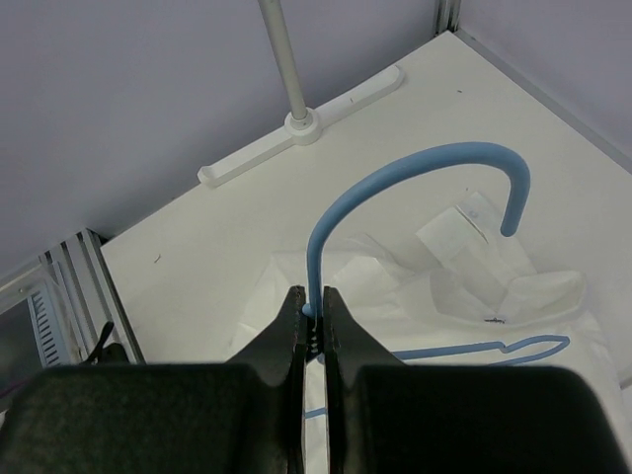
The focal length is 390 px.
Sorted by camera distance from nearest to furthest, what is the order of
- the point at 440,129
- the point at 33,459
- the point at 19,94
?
the point at 33,459
the point at 19,94
the point at 440,129

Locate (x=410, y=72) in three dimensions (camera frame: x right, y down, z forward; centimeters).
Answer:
(15.6, -29.1, 66.4)

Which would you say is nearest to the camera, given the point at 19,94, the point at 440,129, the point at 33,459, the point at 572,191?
the point at 33,459

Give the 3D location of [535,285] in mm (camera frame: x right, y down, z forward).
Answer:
(263, 54, 467)

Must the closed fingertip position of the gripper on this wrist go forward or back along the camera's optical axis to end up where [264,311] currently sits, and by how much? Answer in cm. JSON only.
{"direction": "forward", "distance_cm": 34.8}

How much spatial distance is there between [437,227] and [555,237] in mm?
155

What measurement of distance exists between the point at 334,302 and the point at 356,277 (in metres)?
0.358

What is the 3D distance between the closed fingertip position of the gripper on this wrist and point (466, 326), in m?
0.322

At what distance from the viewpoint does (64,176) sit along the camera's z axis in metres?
0.545

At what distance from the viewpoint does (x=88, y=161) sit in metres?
0.547

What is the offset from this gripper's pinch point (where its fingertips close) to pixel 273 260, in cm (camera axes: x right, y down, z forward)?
(-5.5, 0.4, 32.2)

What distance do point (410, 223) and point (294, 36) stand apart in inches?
12.84

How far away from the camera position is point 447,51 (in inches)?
26.40

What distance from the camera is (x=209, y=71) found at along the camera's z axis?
1.775 feet

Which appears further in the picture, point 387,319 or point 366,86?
point 366,86

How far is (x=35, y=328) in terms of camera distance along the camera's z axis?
1.938 feet

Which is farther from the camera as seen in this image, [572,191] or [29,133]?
[572,191]

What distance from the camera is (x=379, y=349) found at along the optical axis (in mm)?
87

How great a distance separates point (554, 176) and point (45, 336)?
79.2 cm

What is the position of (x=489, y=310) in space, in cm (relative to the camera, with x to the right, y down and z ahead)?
(21.4, 8.8, 48.7)

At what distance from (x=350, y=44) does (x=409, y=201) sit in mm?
290

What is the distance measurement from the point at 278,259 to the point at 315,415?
392mm

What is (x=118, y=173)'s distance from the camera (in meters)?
0.591

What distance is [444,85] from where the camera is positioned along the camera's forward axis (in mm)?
643

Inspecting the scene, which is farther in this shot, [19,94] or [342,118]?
[342,118]

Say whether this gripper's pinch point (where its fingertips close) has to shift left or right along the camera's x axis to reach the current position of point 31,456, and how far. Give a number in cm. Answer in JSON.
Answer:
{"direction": "left", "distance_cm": 2.1}

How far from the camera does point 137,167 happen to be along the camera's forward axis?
0.602 m
